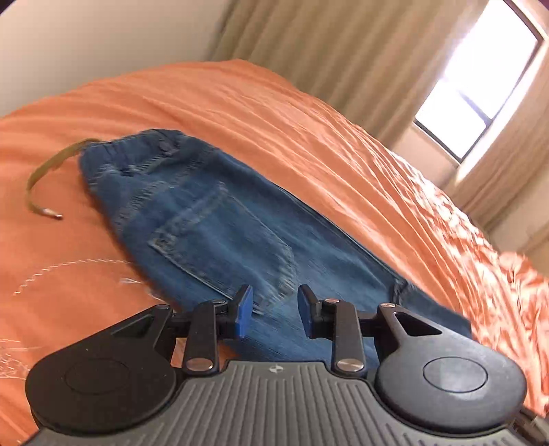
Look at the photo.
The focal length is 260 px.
the spot at <264, 432> depth from viewpoint: 4.0 cm
straight-line distance the spot at <264, 432> to the spot at <98, 277>: 21.1 cm
the spot at <335, 25>–the spot at <188, 91> distance: 136.1 cm
depth of the spot at <188, 91>: 54.7 cm
true distance the spot at <252, 55> to the spot at <194, 356>: 195.1 cm
distance from camera to the spot at <252, 55>: 152.6 cm
the spot at <144, 348> distance to camera: 6.2 cm
